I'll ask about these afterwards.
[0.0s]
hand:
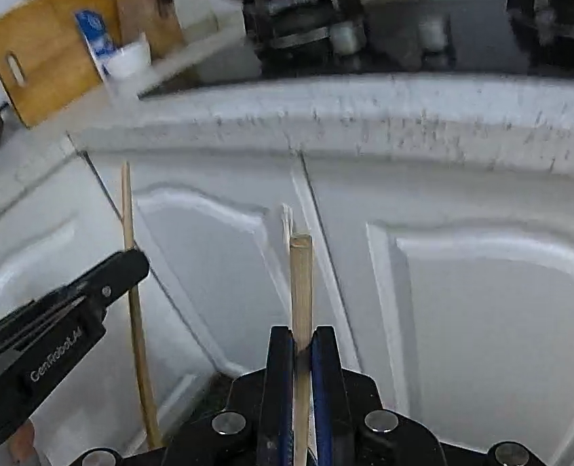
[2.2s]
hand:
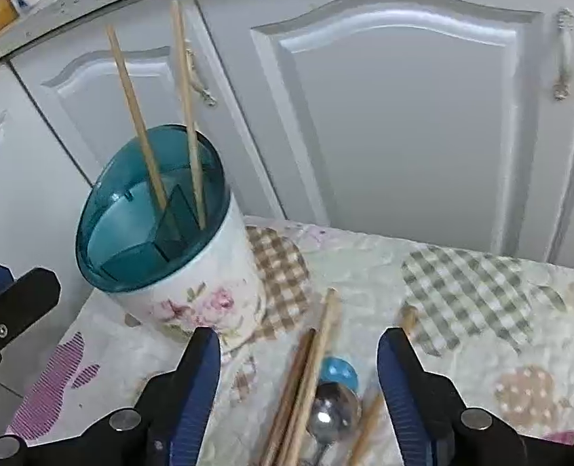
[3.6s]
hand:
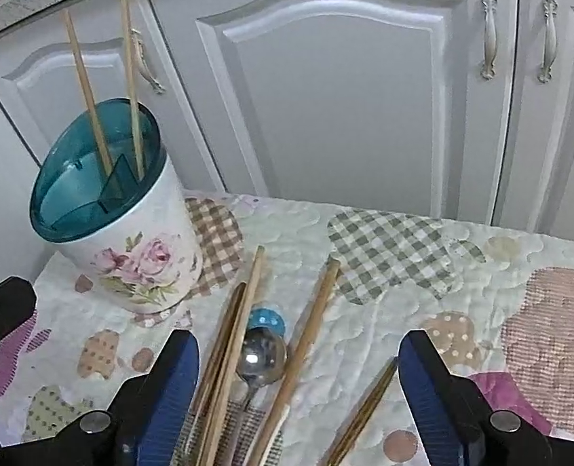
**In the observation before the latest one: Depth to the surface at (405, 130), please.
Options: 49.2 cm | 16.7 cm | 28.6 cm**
49.2 cm

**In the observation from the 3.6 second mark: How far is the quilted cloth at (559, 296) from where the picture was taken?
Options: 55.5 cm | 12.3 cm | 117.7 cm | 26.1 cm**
26.1 cm

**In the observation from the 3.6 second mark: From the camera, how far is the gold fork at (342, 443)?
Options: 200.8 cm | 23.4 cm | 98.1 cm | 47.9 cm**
23.4 cm

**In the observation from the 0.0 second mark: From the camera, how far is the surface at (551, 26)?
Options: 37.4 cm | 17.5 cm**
37.4 cm

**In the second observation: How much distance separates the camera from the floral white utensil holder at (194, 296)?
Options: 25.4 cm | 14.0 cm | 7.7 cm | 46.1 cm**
25.4 cm

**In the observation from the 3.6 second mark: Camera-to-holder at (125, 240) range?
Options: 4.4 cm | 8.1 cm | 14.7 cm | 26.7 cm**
26.7 cm

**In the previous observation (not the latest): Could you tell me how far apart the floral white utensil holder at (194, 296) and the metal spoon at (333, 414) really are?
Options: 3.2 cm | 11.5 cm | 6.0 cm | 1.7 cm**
11.5 cm

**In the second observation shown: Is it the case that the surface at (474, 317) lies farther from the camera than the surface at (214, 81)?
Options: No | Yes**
No

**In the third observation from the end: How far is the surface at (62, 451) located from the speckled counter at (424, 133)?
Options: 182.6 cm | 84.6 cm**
84.6 cm

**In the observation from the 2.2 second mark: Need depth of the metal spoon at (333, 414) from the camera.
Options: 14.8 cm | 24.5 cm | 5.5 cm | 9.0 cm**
24.5 cm

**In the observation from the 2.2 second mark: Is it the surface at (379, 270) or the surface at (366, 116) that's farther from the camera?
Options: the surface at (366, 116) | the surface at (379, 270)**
the surface at (366, 116)

